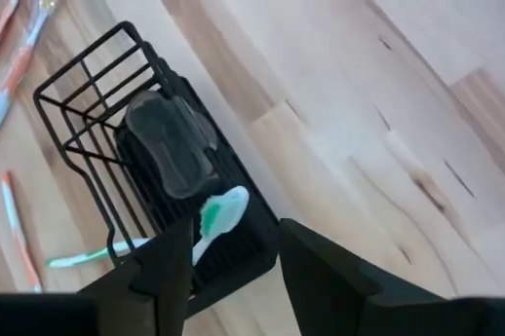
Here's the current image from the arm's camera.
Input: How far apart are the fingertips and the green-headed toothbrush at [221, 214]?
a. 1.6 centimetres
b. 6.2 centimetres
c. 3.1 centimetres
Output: c. 3.1 centimetres
